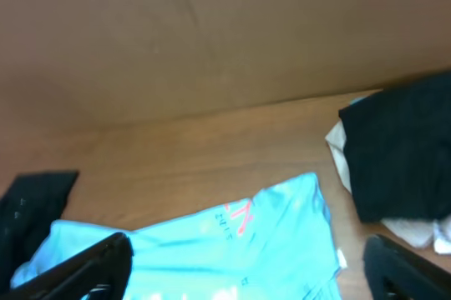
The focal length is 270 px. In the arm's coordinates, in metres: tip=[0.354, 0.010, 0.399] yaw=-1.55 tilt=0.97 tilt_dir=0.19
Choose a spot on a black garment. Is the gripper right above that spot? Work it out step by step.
Black garment: pixel (418, 125)
Going straight down, the gripper lands at: (307, 291)
Offset right in the image ≈ 0.182 m
Offset up in the image ≈ 0.203 m
Image right, in the arm's axes = (cos(yaw), sin(yaw)) = (cos(-1.55), sin(-1.55)) = (0.021, -1.000)
Image up, in the arm's axes = (-sin(yaw), cos(yaw)) = (1.000, 0.021)
Move = offset right · image right + offset up · image up = 0.182 · (0.021, -1.000) + 0.203 · (1.000, 0.021) = (0.207, -0.178) m
Target = tip + move = (0.354, 0.010) + (0.207, -0.178) = (0.561, -0.168) m
Length of the move = √(0.207² + (-0.178)²) = 0.273 m
Lined up (within 0.02 m)? 0.273 ≥ 0.02, so no
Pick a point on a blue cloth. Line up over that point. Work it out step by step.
Blue cloth: pixel (246, 250)
Going straight down, the gripper lands at: (307, 291)
Offset right in the image ≈ -0.104 m
Offset up in the image ≈ 0.068 m
Image right, in the arm's axes = (cos(yaw), sin(yaw)) = (cos(-1.55), sin(-1.55)) = (0.021, -1.000)
Image up, in the arm's axes = (-sin(yaw), cos(yaw)) = (1.000, 0.021)
Move = offset right · image right + offset up · image up = -0.104 · (0.021, -1.000) + 0.068 · (1.000, 0.021) = (0.066, 0.105) m
Target = tip + move = (0.354, 0.010) + (0.066, 0.105) = (0.420, 0.115) m
Length of the move = √(0.066² + 0.105²) = 0.124 m
Lined up already (within 0.02 m)? 0.124 ≥ 0.02, so no
